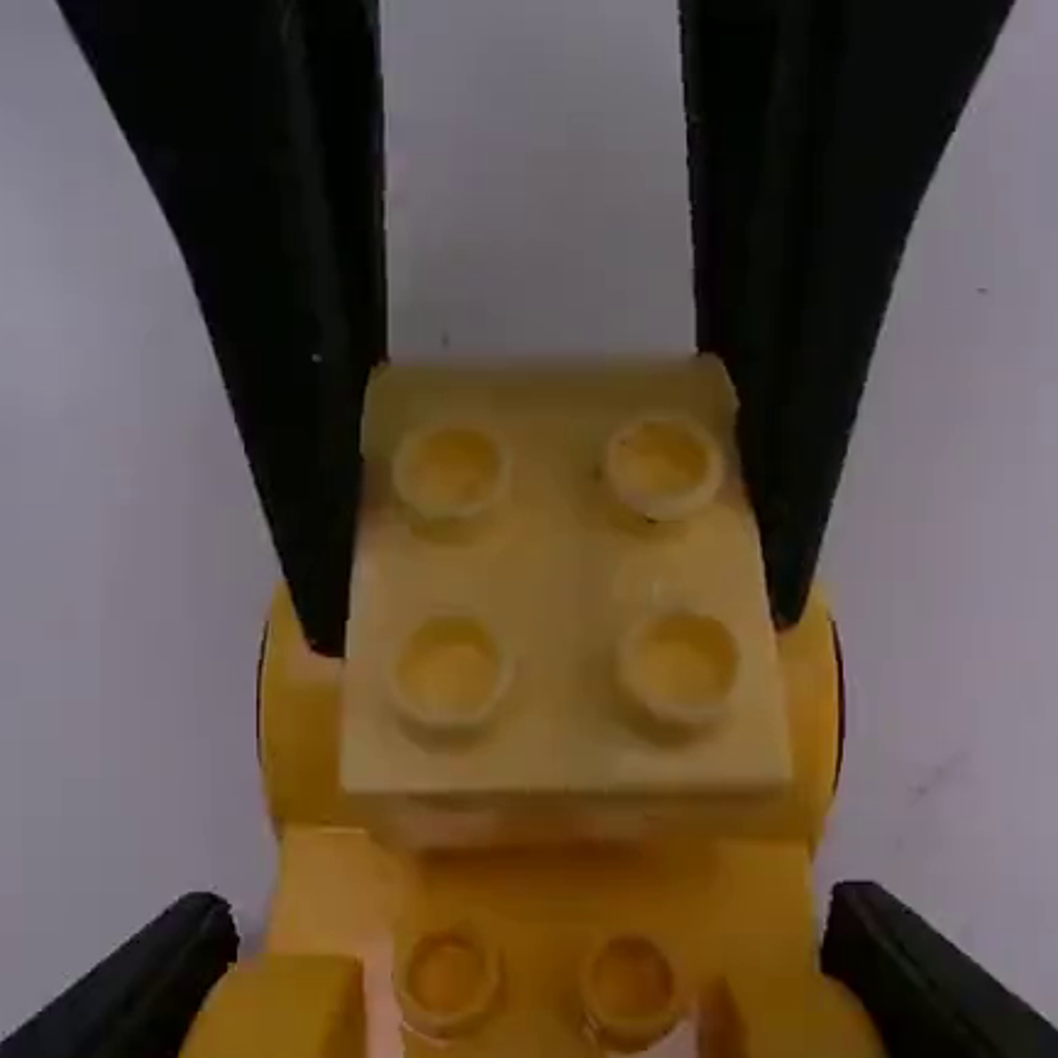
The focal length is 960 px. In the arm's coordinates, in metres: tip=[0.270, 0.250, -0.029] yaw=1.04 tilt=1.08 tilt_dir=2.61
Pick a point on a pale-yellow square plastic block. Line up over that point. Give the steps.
Pale-yellow square plastic block: at (565, 668)
Spot straight below the gripper: (540, 944)
Offset right in the image ≈ 0.002 m
Offset up in the image ≈ 0.010 m
Image right, in the arm's axes = (cos(yaw), sin(yaw)) = (cos(1.04), sin(1.04)) = (0.506, 0.862)
Image up, in the arm's axes = (-sin(yaw), cos(yaw)) = (-0.862, 0.506)
Move = offset right · image right + offset up · image up = 0.002 · (0.506, 0.862) + 0.010 · (-0.862, 0.506) = (-0.008, 0.007) m
New position = tip + move = (0.270, 0.250) + (-0.008, 0.007) = (0.262, 0.257) m
Distance to move = √((-0.008)² + 0.007²) = 0.011 m
Lined up before moving (within 0.02 m)? 0.011 < 0.02, so yes
